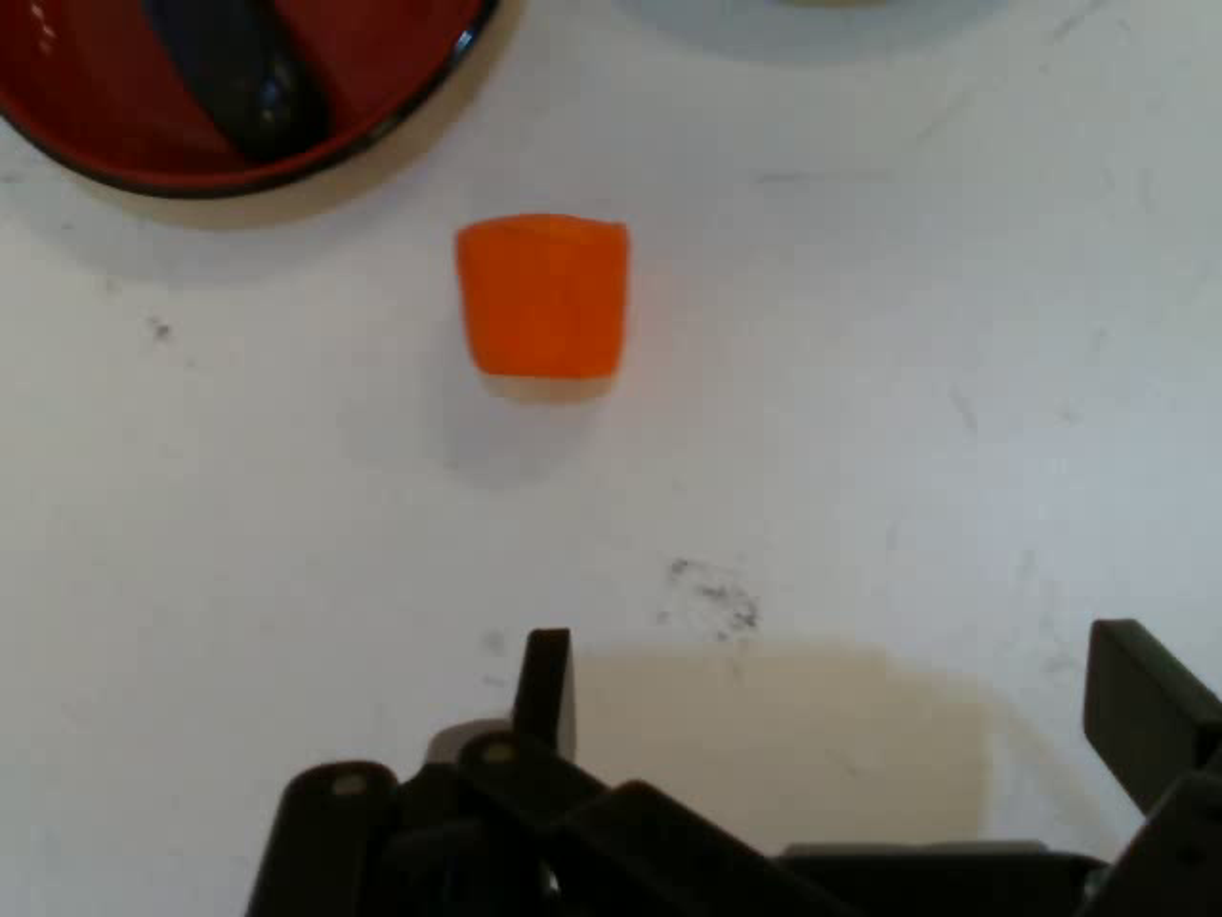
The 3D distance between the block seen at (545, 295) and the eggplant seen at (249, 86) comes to 133 millimeters.
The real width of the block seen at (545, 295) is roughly 54 millimeters.
